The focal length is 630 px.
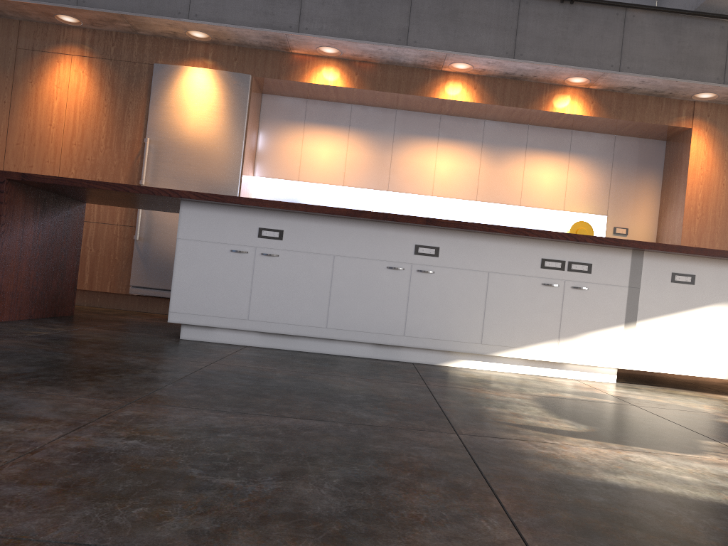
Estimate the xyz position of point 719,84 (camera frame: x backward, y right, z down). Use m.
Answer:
(-5.91, 3.09, -1.90)

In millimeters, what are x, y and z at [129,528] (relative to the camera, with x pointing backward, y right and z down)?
(-1102, -458, 423)

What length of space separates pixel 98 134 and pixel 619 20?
511cm

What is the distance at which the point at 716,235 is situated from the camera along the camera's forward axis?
21.0 feet

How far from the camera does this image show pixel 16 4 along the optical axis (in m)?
5.77

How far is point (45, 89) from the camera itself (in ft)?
20.2

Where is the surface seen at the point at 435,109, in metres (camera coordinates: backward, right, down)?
(-6.68, 0.47, -1.89)

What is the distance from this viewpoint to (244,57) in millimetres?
6236

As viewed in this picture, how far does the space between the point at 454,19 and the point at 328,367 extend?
383 cm

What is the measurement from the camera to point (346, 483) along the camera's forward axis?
1486 mm

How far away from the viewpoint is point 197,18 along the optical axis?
573cm

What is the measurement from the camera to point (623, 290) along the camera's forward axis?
423 centimetres

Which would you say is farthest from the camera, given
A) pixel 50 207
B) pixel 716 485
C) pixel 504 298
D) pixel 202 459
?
pixel 50 207

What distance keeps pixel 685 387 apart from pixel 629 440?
249 cm

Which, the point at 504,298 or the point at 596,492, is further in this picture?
the point at 504,298

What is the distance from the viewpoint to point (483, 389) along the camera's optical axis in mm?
3316

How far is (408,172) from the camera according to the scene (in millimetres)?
6842

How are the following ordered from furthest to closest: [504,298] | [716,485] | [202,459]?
[504,298]
[716,485]
[202,459]

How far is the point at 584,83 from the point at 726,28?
1345 mm

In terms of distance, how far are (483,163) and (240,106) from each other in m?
2.61

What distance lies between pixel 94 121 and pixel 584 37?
477cm

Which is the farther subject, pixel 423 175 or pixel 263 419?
pixel 423 175

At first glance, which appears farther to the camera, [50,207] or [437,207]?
[437,207]
